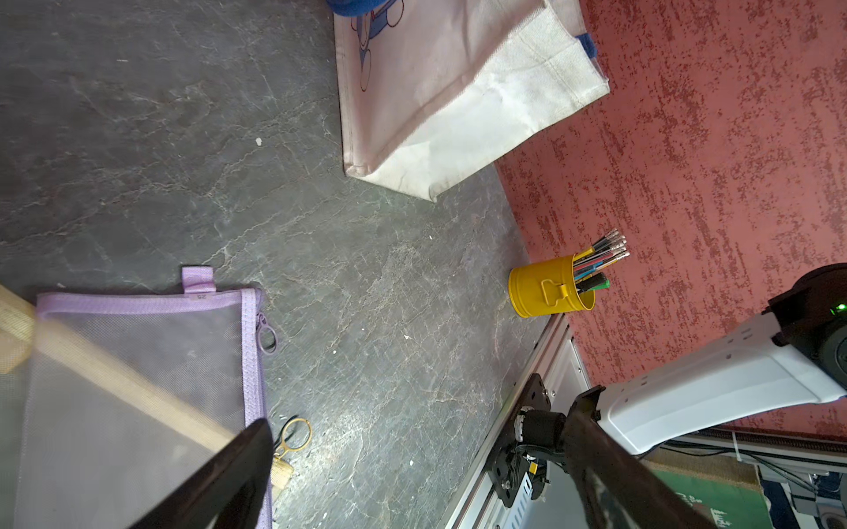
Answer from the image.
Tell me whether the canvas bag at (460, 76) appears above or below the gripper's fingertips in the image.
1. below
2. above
2
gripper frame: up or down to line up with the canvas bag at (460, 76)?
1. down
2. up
2
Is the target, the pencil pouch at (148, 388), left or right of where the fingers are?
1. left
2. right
1
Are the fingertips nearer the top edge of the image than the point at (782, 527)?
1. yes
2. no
1
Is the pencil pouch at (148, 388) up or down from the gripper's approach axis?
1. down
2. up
1
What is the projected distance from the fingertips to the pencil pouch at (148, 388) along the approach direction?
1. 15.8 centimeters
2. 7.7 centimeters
2
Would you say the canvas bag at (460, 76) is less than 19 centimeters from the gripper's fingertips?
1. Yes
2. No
2
